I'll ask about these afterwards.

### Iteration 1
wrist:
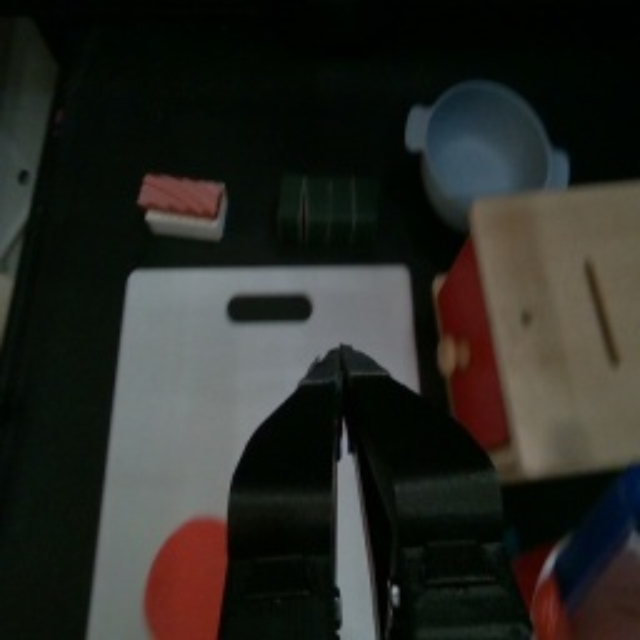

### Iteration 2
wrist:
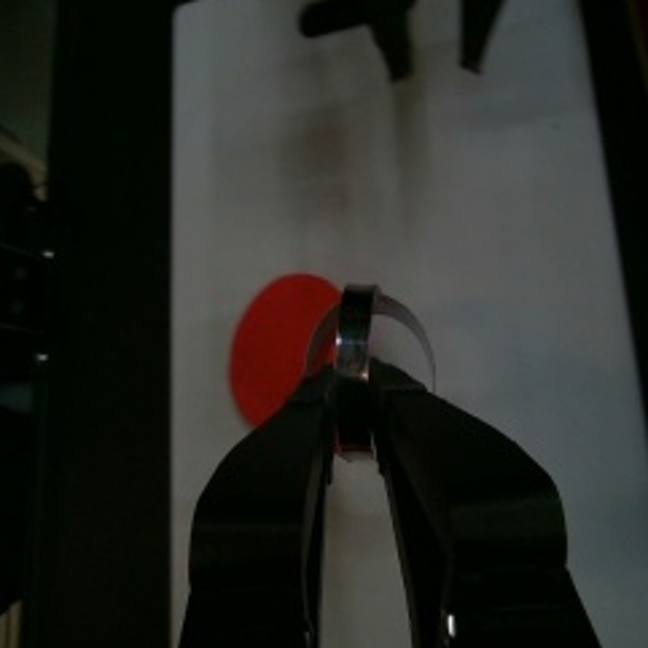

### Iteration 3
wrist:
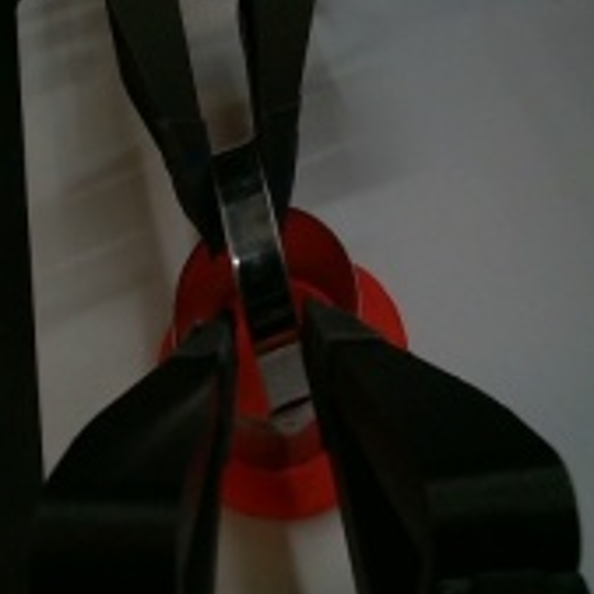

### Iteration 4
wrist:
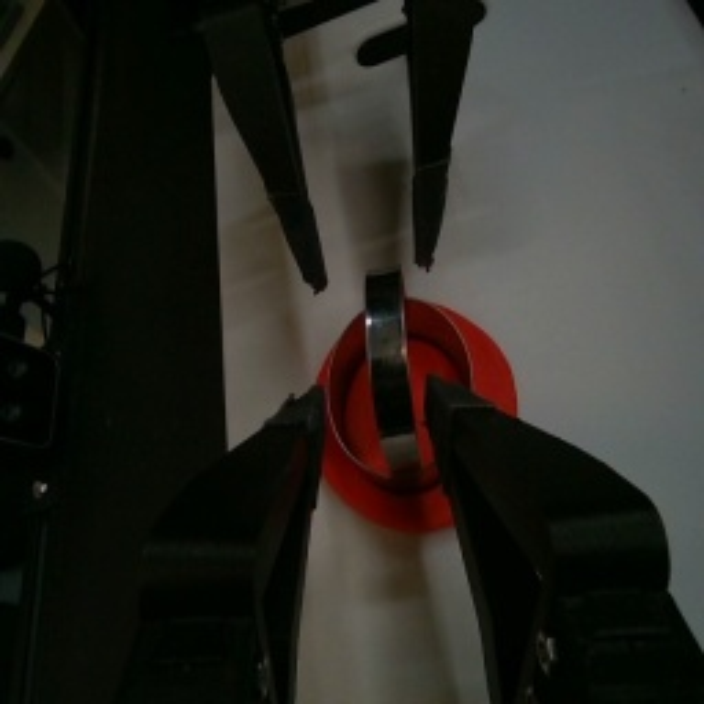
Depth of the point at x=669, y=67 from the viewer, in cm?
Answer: about 21.5 centimeters
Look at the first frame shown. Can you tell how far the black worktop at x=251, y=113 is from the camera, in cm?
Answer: about 42.8 centimeters
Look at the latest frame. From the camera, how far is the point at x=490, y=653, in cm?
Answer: about 10.1 centimeters
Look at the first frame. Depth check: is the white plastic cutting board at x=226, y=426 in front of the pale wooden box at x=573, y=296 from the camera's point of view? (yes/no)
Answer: no
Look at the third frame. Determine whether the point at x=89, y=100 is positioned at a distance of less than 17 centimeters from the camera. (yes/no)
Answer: no
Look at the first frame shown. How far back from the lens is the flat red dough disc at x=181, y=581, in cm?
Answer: about 29.8 centimeters
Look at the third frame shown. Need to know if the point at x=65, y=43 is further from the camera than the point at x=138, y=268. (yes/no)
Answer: yes
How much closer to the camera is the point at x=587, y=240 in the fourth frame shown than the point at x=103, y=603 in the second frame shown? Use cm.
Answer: 7.0 centimeters
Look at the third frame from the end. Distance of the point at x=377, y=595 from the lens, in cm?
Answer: about 22.6 centimeters
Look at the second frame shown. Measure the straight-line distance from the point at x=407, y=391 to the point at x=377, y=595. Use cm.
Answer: about 14.9 centimeters
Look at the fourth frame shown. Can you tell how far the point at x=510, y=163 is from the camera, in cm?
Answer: about 21.5 centimeters
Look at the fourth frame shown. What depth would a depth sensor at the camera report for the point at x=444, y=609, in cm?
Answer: about 16.0 centimeters
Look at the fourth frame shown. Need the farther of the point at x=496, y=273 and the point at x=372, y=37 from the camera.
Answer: the point at x=372, y=37
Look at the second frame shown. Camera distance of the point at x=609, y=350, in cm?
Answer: about 22.0 centimeters
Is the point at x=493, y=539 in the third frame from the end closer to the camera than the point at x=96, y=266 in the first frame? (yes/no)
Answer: yes
